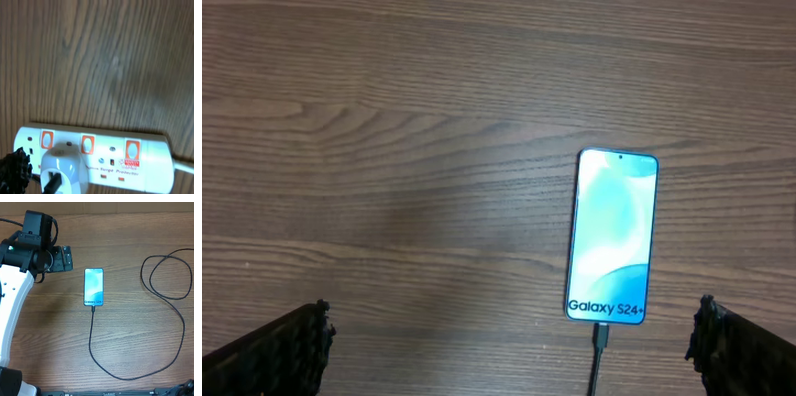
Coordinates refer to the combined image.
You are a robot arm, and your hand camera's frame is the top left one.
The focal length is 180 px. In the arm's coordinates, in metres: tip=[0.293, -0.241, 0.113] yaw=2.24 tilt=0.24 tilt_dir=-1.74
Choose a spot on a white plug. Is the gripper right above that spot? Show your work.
White plug: at (57, 167)
Where the gripper would land: (134, 100)
Offset right in the picture: about -0.074 m
Offset up in the picture: about -0.060 m
Picture right, in the arm's axes = (cos(yaw), sin(yaw)) = (cos(2.24), sin(2.24)) = (-0.620, 0.784)
Picture up, in the arm's axes = (-sin(yaw), cos(yaw)) = (-0.784, -0.620)
Move = offset right * picture right + offset up * picture up = -0.074 * (-0.620, 0.784) + (-0.060) * (-0.784, -0.620) = (0.093, -0.021) m
New position = tip + move = (0.293, -0.241) + (0.093, -0.021) = (0.386, -0.262) m
Distance to move = sqrt(0.093^2 + (-0.021)^2) = 0.095 m
Lined up (within 0.02 m)? 0.095 >= 0.02, so no
